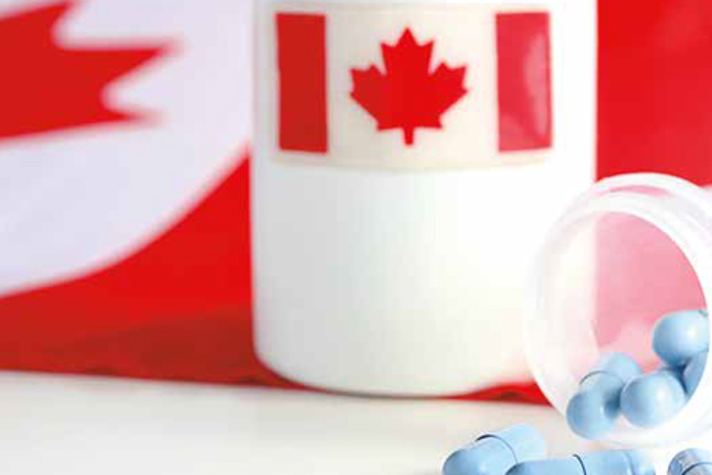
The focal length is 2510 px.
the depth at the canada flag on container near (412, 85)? 0.344 m.
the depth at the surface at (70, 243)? 0.457 m.
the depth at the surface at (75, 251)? 0.455 m.
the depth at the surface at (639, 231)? 0.353 m.
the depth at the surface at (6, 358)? 0.369 m.
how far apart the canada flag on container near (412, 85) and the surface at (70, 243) 0.130 m.
